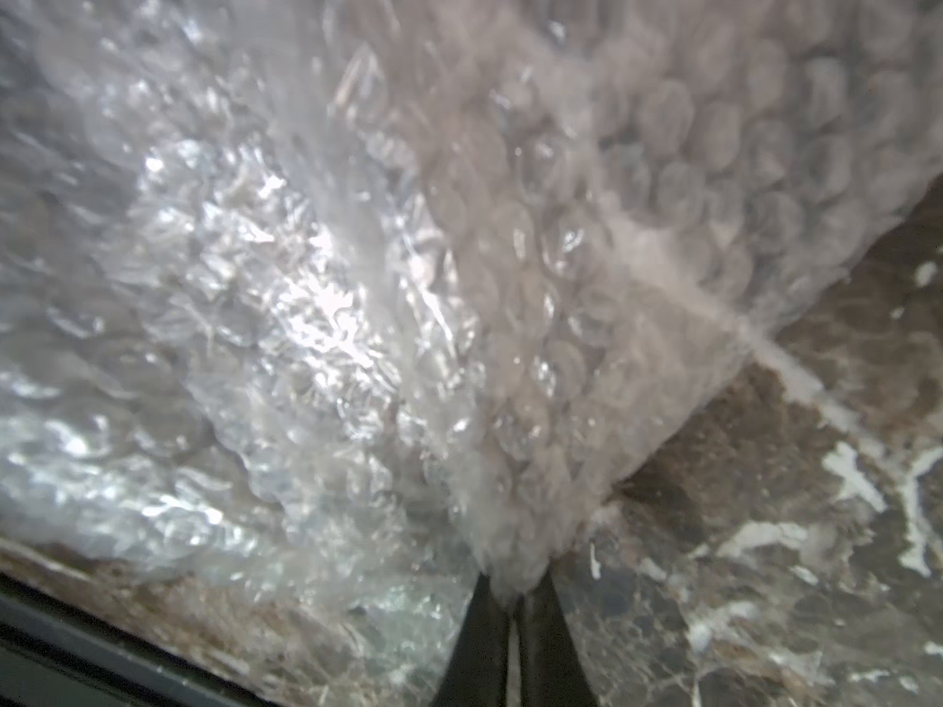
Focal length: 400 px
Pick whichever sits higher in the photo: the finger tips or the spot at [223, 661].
the finger tips
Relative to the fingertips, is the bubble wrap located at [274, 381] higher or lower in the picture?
higher
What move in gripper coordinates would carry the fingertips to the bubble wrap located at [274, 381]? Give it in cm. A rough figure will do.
5 to the left, 5 up, 1 forward
